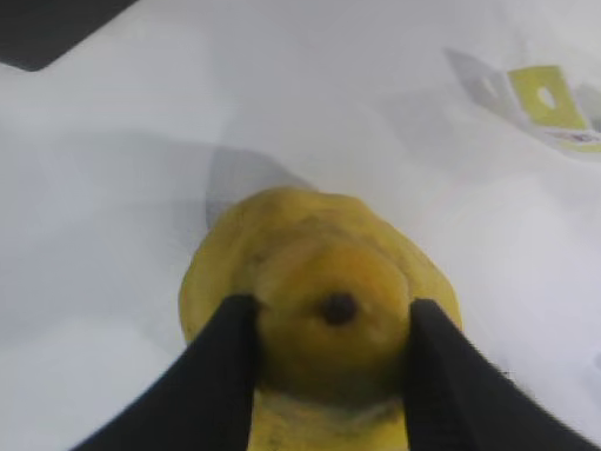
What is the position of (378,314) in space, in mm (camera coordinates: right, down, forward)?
(13, 15, 101)

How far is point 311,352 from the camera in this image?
101 millimetres

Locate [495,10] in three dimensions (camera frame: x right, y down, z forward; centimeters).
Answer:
(6.3, -7.0, 18.3)

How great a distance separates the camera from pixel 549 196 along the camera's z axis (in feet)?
0.642

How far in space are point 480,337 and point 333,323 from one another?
4.64 inches

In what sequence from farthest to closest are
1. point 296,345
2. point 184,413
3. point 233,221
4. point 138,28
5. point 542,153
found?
point 542,153
point 138,28
point 233,221
point 296,345
point 184,413

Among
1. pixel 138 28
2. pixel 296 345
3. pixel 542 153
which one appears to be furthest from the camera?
pixel 542 153

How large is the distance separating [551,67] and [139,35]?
0.392 ft

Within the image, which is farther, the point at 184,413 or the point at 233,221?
the point at 233,221

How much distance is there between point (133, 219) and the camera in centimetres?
18.2

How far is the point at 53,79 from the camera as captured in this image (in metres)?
0.172

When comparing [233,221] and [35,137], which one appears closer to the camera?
[233,221]

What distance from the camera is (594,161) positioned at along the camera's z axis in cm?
18.9

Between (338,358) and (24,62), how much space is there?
118 mm

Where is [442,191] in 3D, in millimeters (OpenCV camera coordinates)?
(47, -11, 191)

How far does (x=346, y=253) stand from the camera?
106 millimetres

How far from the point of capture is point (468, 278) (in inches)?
7.76

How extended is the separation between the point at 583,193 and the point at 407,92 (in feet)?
0.235

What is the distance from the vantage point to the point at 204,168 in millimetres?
181

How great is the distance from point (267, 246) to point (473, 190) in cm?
9.8

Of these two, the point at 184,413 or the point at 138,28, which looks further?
the point at 138,28

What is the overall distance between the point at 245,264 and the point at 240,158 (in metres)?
0.066

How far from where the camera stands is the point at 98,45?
0.564ft
